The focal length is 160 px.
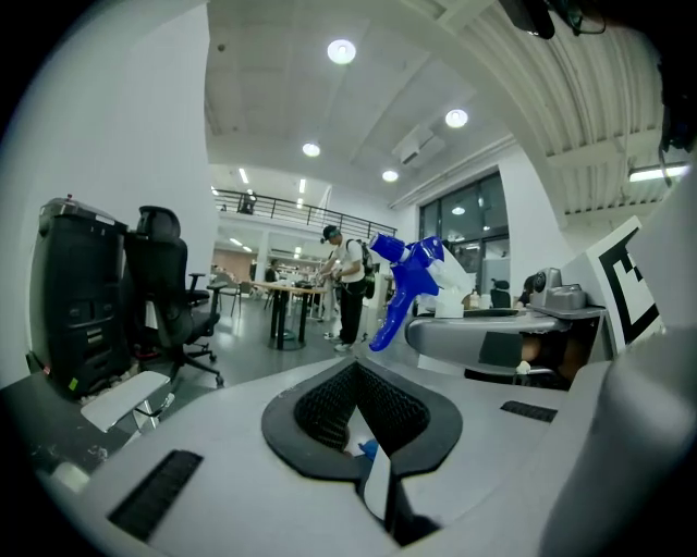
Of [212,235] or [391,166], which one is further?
[391,166]

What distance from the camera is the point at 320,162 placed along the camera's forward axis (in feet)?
17.29

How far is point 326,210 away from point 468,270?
17.202 feet

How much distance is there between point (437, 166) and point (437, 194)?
0.94 metres

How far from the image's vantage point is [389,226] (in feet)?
22.85

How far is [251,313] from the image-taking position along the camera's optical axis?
3.05 meters

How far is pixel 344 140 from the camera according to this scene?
4479mm

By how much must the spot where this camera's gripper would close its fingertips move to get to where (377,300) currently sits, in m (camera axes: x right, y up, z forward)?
(0.900, -0.855, 6.035)

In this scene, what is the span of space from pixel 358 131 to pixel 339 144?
816mm

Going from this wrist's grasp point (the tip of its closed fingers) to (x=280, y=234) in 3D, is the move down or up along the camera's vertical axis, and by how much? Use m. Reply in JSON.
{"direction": "up", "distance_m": 1.469}

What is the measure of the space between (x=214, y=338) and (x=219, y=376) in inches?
37.20

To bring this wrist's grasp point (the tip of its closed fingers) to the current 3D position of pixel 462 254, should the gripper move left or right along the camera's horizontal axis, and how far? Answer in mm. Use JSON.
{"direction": "right", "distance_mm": 3280}

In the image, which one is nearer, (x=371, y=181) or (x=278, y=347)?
(x=278, y=347)

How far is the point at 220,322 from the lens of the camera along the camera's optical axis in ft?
6.97

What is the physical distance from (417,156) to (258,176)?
19.523ft

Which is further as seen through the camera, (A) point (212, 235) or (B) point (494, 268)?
(B) point (494, 268)

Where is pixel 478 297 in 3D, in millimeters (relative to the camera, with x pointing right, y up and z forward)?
(1177, -195, 1327)

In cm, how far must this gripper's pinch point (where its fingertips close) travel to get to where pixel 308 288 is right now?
182.5

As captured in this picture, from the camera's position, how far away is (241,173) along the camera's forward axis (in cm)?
517.1

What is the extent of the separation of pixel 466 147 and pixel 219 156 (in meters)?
8.27

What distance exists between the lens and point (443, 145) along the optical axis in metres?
3.75

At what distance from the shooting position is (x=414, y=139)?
3.67m

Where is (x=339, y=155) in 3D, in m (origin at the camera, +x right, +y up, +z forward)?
(-0.503, 4.355, 5.075)

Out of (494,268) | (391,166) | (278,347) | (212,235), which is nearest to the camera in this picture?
(278,347)

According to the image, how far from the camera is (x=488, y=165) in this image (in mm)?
3243

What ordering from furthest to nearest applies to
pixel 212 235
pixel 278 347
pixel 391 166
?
pixel 391 166, pixel 212 235, pixel 278 347

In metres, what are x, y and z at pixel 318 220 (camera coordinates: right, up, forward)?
(-1.315, 2.147, 5.970)
